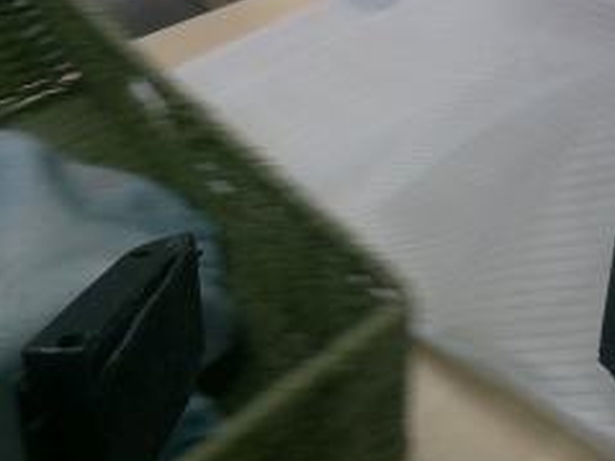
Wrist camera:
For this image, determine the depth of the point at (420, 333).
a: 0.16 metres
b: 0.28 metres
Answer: b: 0.28 metres
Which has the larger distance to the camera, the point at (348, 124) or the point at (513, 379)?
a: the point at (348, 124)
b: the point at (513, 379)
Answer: a: the point at (348, 124)
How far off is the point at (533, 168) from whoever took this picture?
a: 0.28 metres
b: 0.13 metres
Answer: a: 0.28 metres
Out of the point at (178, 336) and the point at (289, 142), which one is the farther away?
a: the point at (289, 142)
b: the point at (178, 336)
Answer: a: the point at (289, 142)
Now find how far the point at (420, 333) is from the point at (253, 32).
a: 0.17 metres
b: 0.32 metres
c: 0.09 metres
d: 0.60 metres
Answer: b: 0.32 metres
